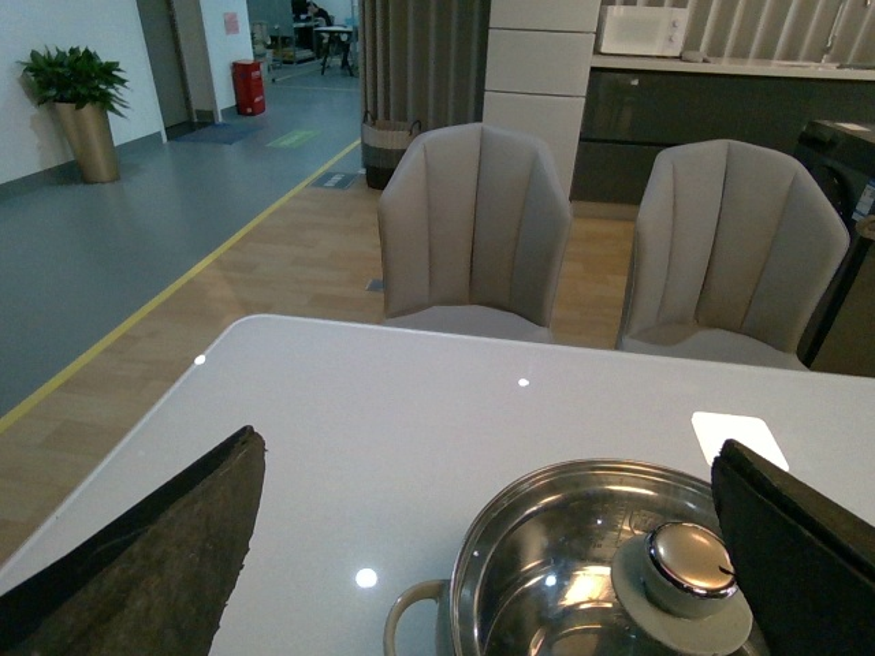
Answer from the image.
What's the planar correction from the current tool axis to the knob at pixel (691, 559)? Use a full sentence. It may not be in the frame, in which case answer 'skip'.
Lining up the fingers on the knob at pixel (691, 559) means moving them 118 mm right and 161 mm down.
